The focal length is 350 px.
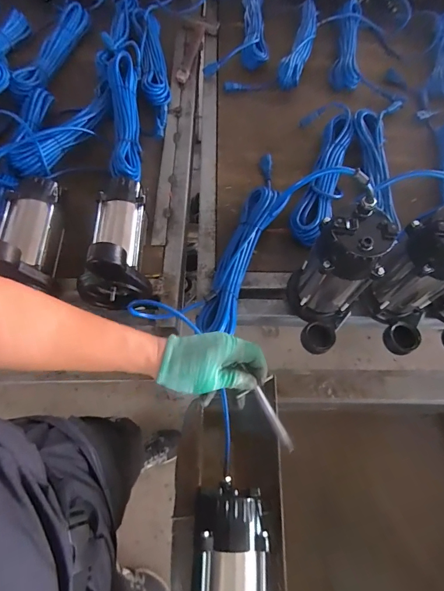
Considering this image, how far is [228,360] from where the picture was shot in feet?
1.42

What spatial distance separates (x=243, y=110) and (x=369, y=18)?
1.704ft

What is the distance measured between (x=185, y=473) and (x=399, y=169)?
850 millimetres

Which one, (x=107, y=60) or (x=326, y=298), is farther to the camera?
(x=107, y=60)

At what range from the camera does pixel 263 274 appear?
0.69 meters

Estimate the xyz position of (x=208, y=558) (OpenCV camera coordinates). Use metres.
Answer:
(-0.016, 0.315, 0.415)

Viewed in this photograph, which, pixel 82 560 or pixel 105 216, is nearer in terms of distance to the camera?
pixel 82 560

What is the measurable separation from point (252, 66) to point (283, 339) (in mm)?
943

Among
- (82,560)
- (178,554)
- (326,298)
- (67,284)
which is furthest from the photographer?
(67,284)

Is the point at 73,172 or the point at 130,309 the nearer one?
the point at 130,309

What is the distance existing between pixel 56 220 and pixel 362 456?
0.79 meters

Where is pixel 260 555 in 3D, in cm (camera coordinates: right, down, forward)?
(4.7, 31.7, 42.0)

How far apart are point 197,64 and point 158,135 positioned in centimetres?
26.3

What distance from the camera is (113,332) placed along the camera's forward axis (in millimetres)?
407

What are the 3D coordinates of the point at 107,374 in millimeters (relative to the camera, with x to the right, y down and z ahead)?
(-389, 269, 1190)

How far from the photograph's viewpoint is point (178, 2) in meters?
1.01

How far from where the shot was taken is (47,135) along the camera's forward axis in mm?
714

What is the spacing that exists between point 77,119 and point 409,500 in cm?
102.7

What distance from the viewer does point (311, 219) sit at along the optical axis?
71.0 centimetres

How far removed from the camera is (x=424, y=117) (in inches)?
33.57

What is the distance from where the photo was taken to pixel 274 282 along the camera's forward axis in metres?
0.68

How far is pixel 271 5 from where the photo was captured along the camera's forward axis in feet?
3.49

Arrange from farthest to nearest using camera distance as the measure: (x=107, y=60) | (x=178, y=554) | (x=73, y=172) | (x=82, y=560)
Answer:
(x=107, y=60) > (x=73, y=172) > (x=178, y=554) > (x=82, y=560)
